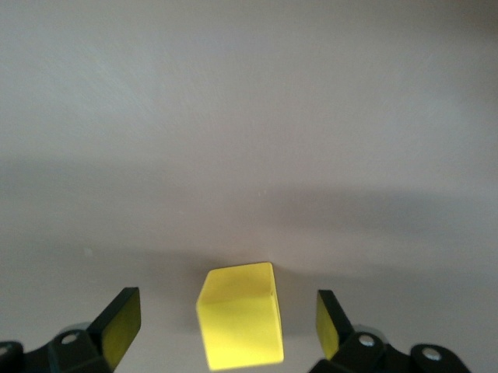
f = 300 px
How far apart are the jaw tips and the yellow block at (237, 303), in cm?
2.4
